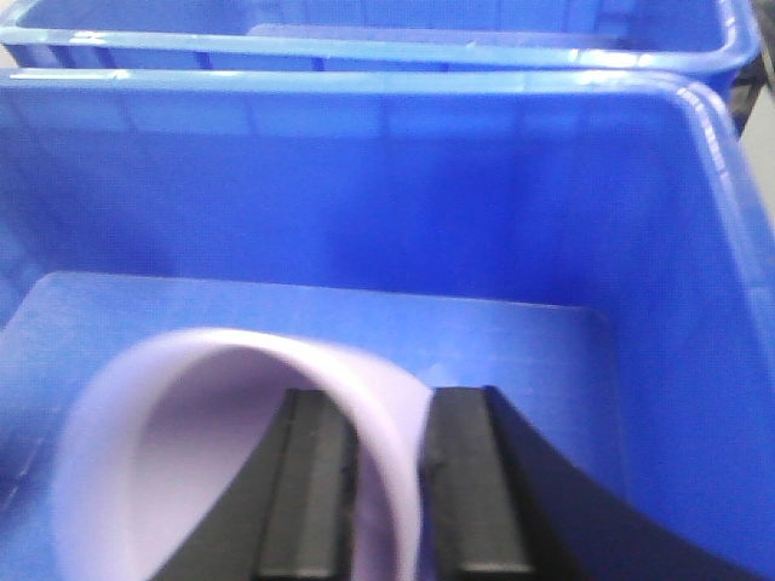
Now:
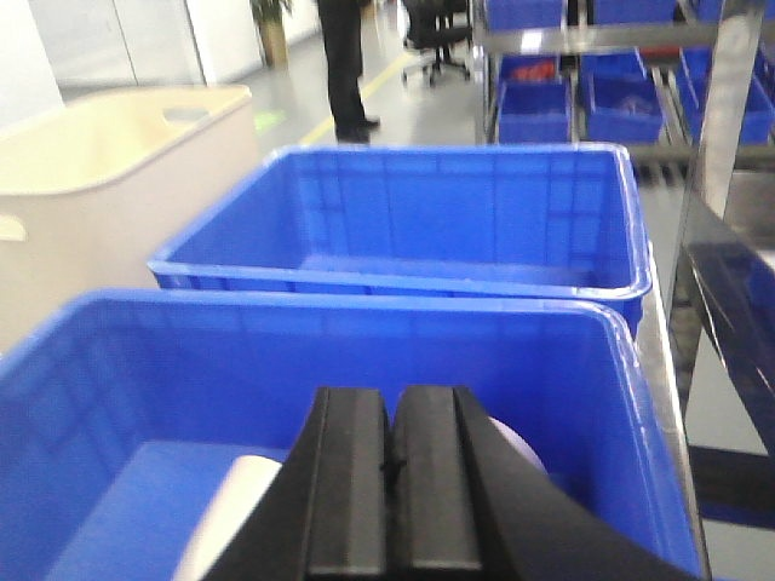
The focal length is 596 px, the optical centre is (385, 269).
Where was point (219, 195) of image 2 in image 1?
out of view
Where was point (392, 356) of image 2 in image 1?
[357, 165]
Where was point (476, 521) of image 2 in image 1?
on the gripper
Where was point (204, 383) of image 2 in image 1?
[98, 202]
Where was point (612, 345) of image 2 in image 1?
[700, 142]
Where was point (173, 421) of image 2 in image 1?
[74, 251]
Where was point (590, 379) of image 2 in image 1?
[646, 194]
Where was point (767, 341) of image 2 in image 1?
out of view
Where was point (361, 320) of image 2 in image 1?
[306, 110]
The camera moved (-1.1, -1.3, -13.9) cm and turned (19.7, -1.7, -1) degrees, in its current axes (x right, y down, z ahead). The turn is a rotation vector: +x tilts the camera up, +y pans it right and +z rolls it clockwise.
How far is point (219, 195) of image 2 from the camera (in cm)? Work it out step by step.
In image 1: out of view, so can't triangulate
Depth: about 70.1 cm
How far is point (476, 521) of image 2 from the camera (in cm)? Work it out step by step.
In image 1: it moves with the camera, so can't triangulate
Depth: about 7.9 cm
